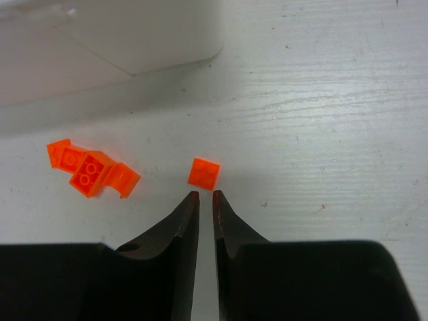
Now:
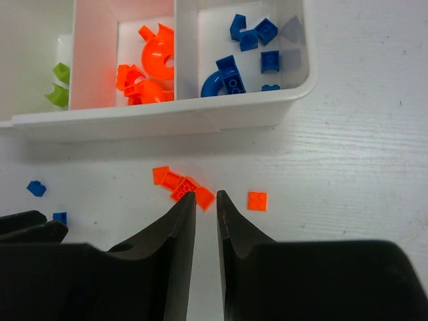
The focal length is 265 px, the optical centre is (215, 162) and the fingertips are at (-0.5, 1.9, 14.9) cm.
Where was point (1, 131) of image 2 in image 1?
out of view
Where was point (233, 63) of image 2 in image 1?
out of view
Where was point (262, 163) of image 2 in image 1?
[198, 119]
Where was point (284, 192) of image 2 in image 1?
[234, 158]
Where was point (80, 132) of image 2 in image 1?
out of view
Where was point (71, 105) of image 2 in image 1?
out of view
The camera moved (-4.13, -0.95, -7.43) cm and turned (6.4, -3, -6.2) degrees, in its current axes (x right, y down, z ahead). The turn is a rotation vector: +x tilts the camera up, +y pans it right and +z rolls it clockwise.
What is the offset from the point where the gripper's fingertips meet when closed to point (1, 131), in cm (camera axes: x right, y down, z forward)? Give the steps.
Match in image 1: out of view, so can't triangulate
Estimated depth ~ 20.2 cm
Right of the camera ~ -16.6 cm
Down from the camera ~ -2.4 cm
Offset = (right, down, depth) - fingertips = (-16.6, -2.4, 20.2) - (-0.5, 1.9, 14.9) = (-16.1, -4.3, 5.3) cm
Is that point where the fingertips would close? no
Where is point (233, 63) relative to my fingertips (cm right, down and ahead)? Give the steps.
Match in image 1: out of view, so can't triangulate
Estimated depth ~ 22.9 cm
Right of the camera = (x - centre x) * depth / focal length = (233 - 215) * 22.9 / 265 = 1.6 cm
Down from the camera = (y - centre y) * depth / focal length = (63 - 162) * 22.9 / 265 = -8.6 cm
Offset = (right, down, depth) - fingertips = (1.6, -8.6, 22.9) - (-0.5, 1.9, 14.9) = (2.1, -10.5, 8.0) cm
Is that point where the fingertips would close? no
